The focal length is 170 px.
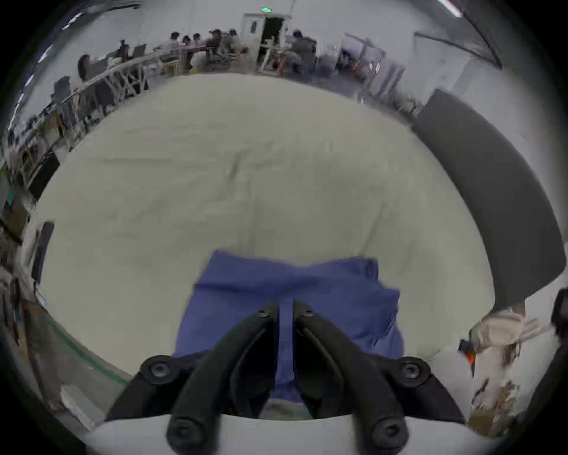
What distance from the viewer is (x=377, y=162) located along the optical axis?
398 mm

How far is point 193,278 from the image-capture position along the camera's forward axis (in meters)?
0.192

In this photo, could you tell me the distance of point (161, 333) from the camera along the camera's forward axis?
0.489ft

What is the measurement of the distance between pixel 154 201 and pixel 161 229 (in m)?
0.065

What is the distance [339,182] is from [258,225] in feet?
0.622

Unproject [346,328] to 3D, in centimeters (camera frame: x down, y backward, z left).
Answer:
(9.8, -14.0, -6.1)

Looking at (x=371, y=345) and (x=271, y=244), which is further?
(x=271, y=244)

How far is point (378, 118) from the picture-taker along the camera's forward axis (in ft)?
2.105

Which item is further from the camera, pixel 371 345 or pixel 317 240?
pixel 317 240

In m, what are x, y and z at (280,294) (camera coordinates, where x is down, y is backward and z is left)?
(0.060, -0.146, 0.004)

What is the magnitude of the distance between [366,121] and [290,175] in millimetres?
550

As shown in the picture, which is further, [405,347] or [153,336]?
[405,347]

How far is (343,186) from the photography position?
319mm

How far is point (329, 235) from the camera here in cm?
25.7

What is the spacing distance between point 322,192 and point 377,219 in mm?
121

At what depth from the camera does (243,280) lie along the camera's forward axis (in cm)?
14.5

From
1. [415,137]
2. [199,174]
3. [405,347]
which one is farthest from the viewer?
[415,137]

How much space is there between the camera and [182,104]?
436mm

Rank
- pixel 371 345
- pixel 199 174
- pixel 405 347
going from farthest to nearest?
1. pixel 199 174
2. pixel 405 347
3. pixel 371 345

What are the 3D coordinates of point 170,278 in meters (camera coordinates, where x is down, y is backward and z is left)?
(0.067, -0.186, 0.152)

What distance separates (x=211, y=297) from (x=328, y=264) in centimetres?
16.0

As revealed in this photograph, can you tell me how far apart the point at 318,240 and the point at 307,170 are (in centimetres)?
15.2

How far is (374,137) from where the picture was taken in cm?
49.0
